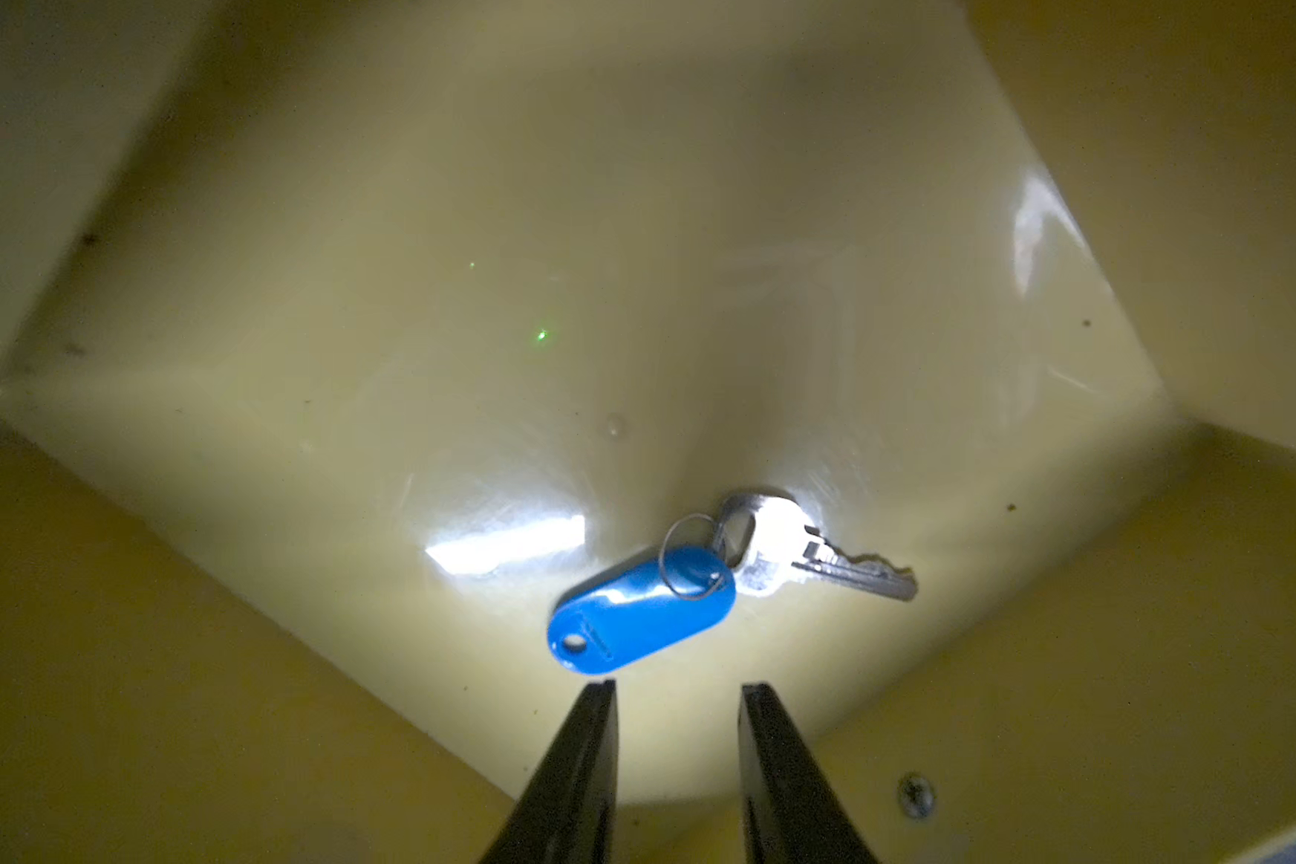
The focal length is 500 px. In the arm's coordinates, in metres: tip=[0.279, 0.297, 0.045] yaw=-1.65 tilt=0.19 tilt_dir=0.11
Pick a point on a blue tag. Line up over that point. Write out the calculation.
Blue tag: at (621, 620)
Going straight down, the gripper lands at: (697, 620)
Offset right in the image ≈ -0.019 m
Offset up in the image ≈ -0.001 m
Image right, in the arm's axes = (cos(yaw), sin(yaw)) = (cos(-1.65), sin(-1.65)) = (-0.079, -0.997)
Image up, in the arm's axes = (-sin(yaw), cos(yaw)) = (0.997, -0.079)
Move = offset right · image right + offset up · image up = -0.019 · (-0.079, -0.997) + (-0.001) · (0.997, -0.079) = (0.001, 0.019) m
Goal = tip + move = (0.279, 0.297) + (0.001, 0.019) = (0.280, 0.316) m
Length of the move = √(0.001² + 0.019²) = 0.019 m
Lined up before the move (within 0.02 m)? 0.019 < 0.02, so yes
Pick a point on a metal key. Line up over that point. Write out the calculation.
Metal key: at (789, 553)
Going straight down, the gripper lands at: (697, 620)
Offset right in the image ≈ 0.021 m
Offset up in the image ≈ 0.015 m
Image right, in the arm's axes = (cos(yaw), sin(yaw)) = (cos(-1.65), sin(-1.65)) = (-0.079, -0.997)
Image up, in the arm's axes = (-sin(yaw), cos(yaw)) = (0.997, -0.079)
Move = offset right · image right + offset up · image up = 0.021 · (-0.079, -0.997) + 0.015 · (0.997, -0.079) = (0.013, -0.022) m
Goal = tip + move = (0.279, 0.297) + (0.013, -0.022) = (0.292, 0.275) m
Length of the move = √(0.013² + (-0.022)²) = 0.026 m
Lined up before the move (within 0.02 m)? 0.026 ≥ 0.02, so no
